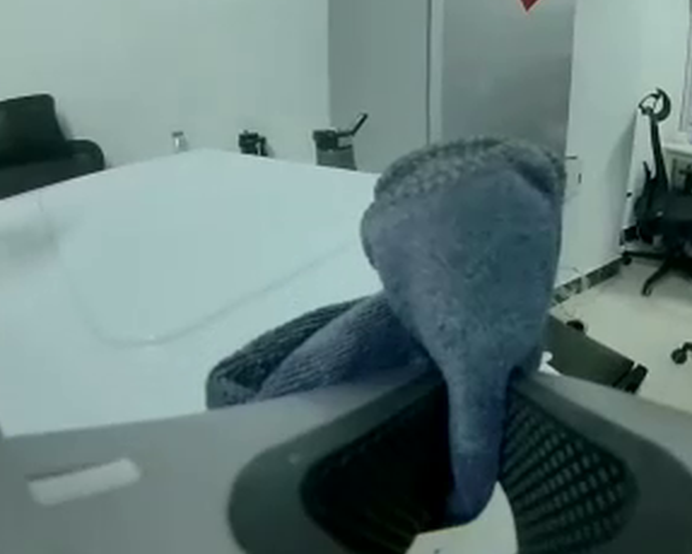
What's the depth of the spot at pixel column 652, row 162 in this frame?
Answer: About 1497mm
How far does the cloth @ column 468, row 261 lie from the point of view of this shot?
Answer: About 87mm
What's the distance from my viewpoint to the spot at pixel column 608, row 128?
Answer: About 1296mm
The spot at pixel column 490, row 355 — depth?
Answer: About 87mm
